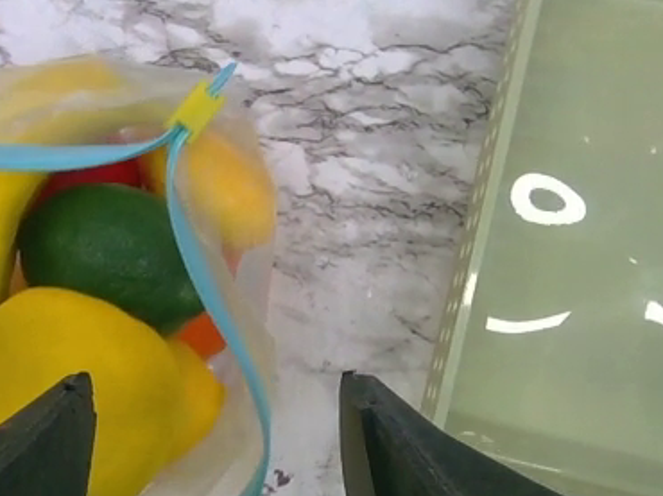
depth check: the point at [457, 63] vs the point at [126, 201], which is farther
Measured from the camera, the farther of the point at [457, 63] and the point at [126, 201] is the point at [457, 63].
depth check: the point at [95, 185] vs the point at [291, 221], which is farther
Measured from the camera, the farther of the point at [95, 185] and the point at [291, 221] is the point at [291, 221].
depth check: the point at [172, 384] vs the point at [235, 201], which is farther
Measured from the camera, the farther of the point at [172, 384] and the point at [235, 201] is the point at [235, 201].
